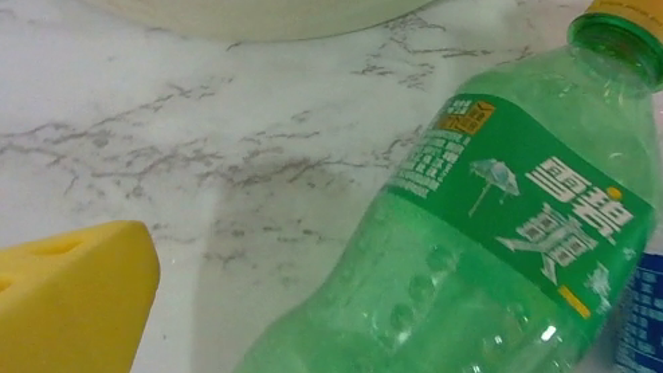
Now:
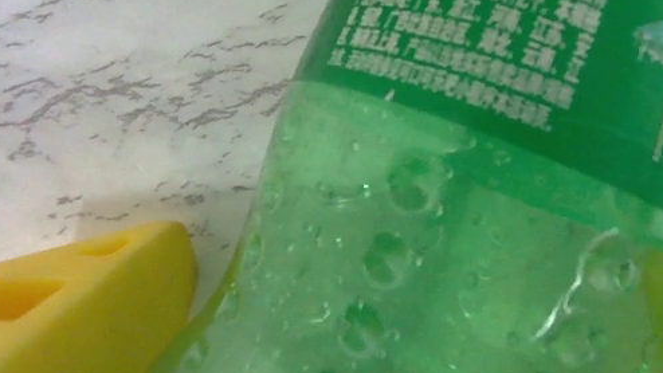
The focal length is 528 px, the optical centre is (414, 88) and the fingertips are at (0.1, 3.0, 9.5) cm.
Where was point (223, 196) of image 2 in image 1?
[256, 233]
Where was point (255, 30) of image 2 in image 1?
[288, 126]
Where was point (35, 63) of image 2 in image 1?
[148, 137]
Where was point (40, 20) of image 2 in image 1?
[155, 110]
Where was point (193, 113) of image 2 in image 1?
[243, 177]
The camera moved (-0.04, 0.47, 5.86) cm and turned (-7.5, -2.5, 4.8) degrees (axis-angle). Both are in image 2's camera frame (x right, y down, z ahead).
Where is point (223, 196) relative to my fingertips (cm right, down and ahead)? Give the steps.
Match in image 1: (256, 233)
Lens distortion: small
Corrected for the turn = (256, 233) rotated by (7.5, 2.5, -4.8) degrees = (294, 171)
Parallax in x = 294 - 223 = 71 px
Pixels from centre = 294 - 414 = -120 px
Depth = (focal length * move right - pixels from centre * move ahead) / parallax = (528 * (-0.04) - (-120) * 5.86) / 71 = (-21.12 - (-703.2)) / 71 = 682.08 / 71 = 9.6 cm
Right of the camera = (x - centre x) * depth / focal length = (223 - 414) * 9.6 / 528 = -3.5 cm
Down from the camera = (y - centre y) * depth / focal length = (196 - 88) * 9.6 / 528 = 2.0 cm
From the fingertips = (right, down, depth) - fingertips = (-3.5, 2.0, 9.6) - (0.1, 3.0, 9.5) = (-3.6, -1.0, 0.1) cm
Would the fingertips close on that exact spot? maybe
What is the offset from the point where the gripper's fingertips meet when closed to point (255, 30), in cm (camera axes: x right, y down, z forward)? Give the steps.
Match in image 1: (288, 126)
Lens distortion: small
Corrected for the turn = (288, 126) rotated by (7.5, 2.5, -4.8) degrees = (313, 66)
Parallax in x = 313 - 255 = 58 px
Pixels from centre = 313 - 414 = -101 px
Depth = (focal length * move right - pixels from centre * move ahead) / parallax = (528 * (-0.04) - (-101) * 5.86) / 58 = (-21.12 - (-591.86)) / 58 = 570.74 / 58 = 9.8 cm
Right of the camera = (x - centre x) * depth / focal length = (255 - 414) * 9.8 / 528 = -3.0 cm
Down from the camera = (y - centre y) * depth / focal length = (30 - 88) * 9.8 / 528 = -1.1 cm
From the fingertips = (right, down, depth) - fingertips = (-3.0, -1.1, 9.8) - (0.1, 3.0, 9.5) = (-3.1, -4.1, 0.3) cm
Would the fingertips close on that exact spot? no
